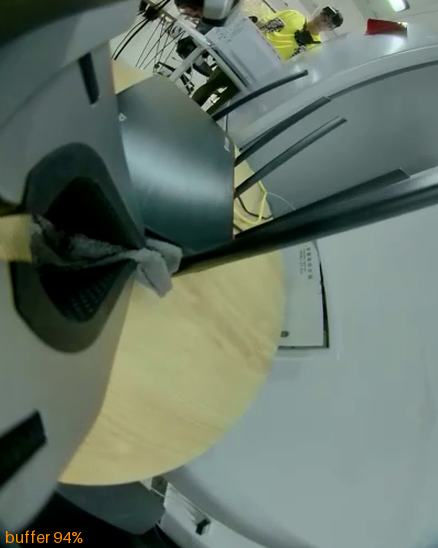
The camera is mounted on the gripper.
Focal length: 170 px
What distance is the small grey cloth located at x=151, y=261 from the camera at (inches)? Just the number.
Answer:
4.6
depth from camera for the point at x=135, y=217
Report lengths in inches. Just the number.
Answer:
3.5
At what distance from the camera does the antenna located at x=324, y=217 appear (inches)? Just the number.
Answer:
2.3
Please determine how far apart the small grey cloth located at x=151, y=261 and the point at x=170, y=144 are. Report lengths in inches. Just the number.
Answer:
4.7
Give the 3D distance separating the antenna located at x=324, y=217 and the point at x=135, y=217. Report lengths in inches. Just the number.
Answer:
3.9
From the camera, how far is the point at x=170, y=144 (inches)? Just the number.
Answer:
5.3
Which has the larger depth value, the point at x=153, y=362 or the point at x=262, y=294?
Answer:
point at x=262, y=294
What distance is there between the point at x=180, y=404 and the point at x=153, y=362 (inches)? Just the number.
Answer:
2.0
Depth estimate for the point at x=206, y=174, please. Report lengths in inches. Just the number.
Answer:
6.5
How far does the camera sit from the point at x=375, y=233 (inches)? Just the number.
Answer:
11.9
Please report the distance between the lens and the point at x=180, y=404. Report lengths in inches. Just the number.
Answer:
5.5
